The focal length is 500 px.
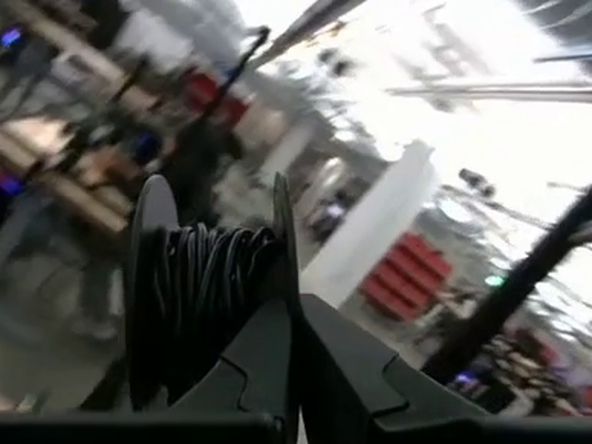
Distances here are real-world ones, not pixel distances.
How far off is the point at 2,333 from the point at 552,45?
10.093 feet

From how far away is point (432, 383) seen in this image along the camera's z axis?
0.067 m

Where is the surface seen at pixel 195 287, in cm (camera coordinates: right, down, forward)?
(-2.4, 1.5, 11.4)

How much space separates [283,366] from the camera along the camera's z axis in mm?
71

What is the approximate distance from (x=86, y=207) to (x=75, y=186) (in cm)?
15.7

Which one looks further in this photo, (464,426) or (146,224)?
(146,224)

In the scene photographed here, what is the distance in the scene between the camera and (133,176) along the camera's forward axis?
2.656m

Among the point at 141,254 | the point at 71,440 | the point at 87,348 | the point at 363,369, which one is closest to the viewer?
the point at 71,440

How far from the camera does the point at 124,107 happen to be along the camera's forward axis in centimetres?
312.1

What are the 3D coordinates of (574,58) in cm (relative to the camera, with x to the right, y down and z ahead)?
(141.0, -83.1, 268.9)

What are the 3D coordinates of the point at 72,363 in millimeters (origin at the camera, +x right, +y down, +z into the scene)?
(-1091, 691, 2297)

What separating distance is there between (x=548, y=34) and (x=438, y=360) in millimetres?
2478

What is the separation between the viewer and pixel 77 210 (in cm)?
193.4

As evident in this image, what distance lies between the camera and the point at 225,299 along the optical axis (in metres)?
0.113

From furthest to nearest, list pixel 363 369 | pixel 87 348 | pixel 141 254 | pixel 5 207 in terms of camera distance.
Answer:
1. pixel 87 348
2. pixel 5 207
3. pixel 141 254
4. pixel 363 369

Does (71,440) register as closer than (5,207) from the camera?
Yes

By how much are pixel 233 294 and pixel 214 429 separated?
8.0 centimetres

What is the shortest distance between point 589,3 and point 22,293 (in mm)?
3029

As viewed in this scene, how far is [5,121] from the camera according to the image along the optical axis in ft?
6.856

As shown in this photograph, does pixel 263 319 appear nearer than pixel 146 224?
Yes

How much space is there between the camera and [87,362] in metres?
2.380

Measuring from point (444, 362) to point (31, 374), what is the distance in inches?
77.30

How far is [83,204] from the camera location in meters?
1.942
